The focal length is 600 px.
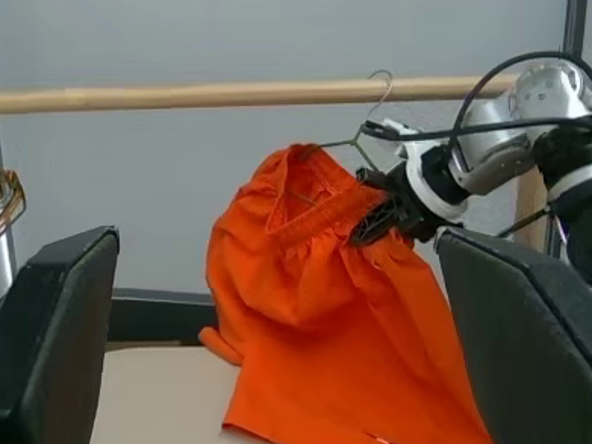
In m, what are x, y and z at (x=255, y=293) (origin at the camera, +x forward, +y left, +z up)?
(0.693, 0.049, -0.082)

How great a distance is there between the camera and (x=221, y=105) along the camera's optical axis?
0.714m

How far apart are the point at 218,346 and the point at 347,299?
0.169 metres

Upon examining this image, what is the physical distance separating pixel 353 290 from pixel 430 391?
127mm

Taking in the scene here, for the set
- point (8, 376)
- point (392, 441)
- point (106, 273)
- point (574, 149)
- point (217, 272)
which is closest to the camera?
point (8, 376)

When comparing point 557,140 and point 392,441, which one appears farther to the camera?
point 392,441

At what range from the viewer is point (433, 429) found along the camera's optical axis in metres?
0.587

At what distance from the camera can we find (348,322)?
0.673 metres

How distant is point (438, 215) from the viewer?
0.529 meters

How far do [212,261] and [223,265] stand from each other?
2.0 cm

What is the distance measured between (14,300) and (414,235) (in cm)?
51.9

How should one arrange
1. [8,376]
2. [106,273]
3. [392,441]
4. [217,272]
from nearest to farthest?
[8,376]
[106,273]
[392,441]
[217,272]

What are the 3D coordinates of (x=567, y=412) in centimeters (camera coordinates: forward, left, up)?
(7.3, -3.1, -2.2)

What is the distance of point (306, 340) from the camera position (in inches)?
26.82

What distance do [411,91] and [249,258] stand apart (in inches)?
10.29

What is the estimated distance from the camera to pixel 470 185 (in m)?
0.500

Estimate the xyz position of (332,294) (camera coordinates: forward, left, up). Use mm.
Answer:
(660, -37, -79)

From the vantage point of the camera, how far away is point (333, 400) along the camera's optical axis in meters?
0.616

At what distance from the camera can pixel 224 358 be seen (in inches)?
27.73

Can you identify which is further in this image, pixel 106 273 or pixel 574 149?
pixel 574 149

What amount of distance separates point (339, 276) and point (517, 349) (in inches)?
22.56

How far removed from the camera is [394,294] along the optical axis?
0.636m
